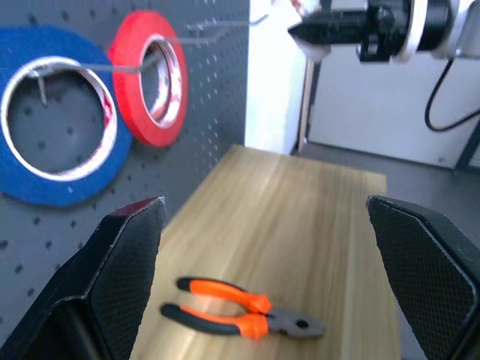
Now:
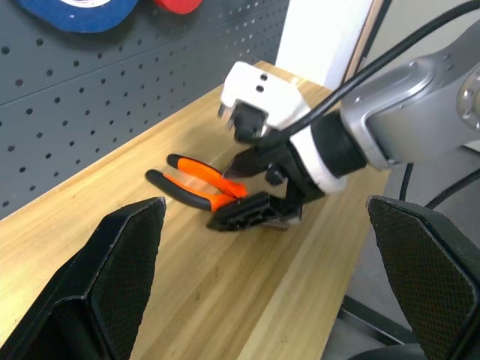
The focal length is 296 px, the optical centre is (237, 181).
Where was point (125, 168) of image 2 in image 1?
hidden
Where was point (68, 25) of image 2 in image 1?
[67, 199]
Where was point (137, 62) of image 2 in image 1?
[129, 195]
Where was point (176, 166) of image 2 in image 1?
[188, 290]
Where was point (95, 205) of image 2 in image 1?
out of view
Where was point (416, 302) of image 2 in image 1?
on the gripper
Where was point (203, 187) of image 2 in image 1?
[222, 306]
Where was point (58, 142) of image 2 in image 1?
hidden
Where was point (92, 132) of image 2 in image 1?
hidden
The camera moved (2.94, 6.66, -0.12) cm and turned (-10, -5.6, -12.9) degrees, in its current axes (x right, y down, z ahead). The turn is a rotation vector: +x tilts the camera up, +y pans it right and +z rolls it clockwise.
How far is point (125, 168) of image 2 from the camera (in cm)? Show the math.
Same point in image 1: hidden, so can't triangulate
Depth by eye ≈ 32.7 cm
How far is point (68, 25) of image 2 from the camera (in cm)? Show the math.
Same point in image 1: (67, 199)
Lens distortion: small
With the camera's turn undone = (67, 199) rotated by (10, 5.6, 12.9) degrees = (107, 114)
Parallax in y = 114 - 25 = 89 px
Pixels from centre = 114 - 181 = -67 px
Depth = (focal length · move down - pixels from centre · move ahead) / parallax = (296 · 6.66 - (-67) · (-0.12)) / 89 = (1971.36 - 8.04) / 89 = 1963.32 / 89 = 22.1 cm
